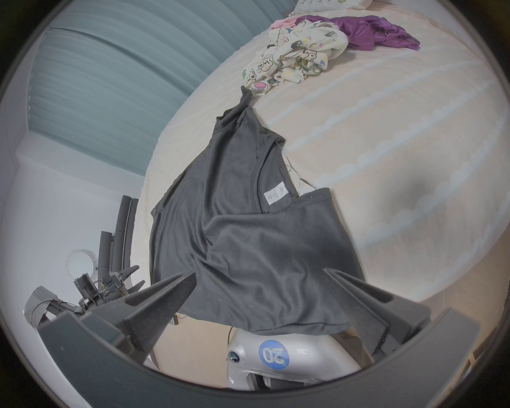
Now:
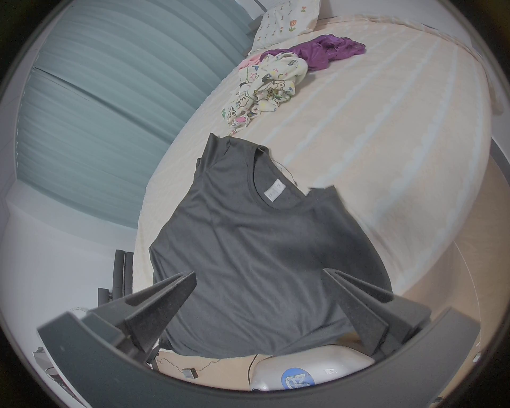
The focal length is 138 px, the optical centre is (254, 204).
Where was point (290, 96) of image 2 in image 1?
[320, 71]
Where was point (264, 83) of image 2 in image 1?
[292, 49]
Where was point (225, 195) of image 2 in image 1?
[226, 166]
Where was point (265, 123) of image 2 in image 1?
[285, 95]
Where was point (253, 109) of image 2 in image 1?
[276, 76]
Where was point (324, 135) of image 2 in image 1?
[345, 128]
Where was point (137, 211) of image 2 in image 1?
[148, 159]
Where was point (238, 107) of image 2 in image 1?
[259, 71]
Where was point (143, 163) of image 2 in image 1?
[158, 112]
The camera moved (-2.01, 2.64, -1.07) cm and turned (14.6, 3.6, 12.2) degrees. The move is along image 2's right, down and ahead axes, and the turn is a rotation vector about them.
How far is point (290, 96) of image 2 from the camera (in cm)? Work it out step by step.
Match in image 1: (320, 71)
Lens distortion: too large to triangulate
Estimated depth ≈ 26.7 cm
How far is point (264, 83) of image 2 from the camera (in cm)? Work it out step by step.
Match in image 1: (292, 49)
Lens distortion: too large to triangulate
Estimated depth ≈ 25.1 cm
